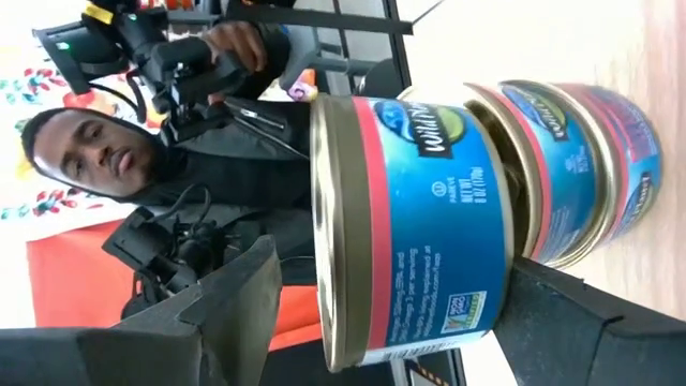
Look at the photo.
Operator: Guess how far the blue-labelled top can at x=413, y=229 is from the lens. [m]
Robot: 0.081 m
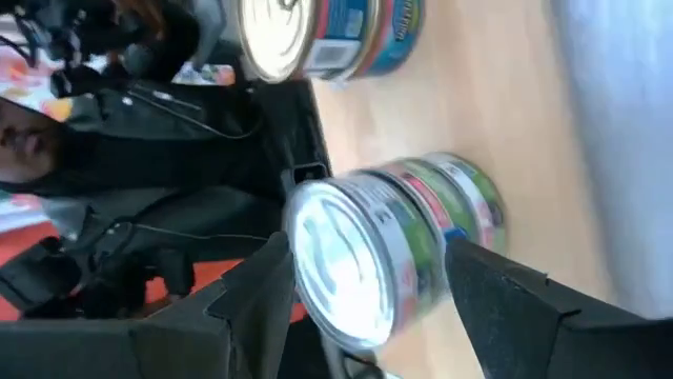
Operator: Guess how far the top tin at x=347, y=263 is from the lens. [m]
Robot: 0.154 m
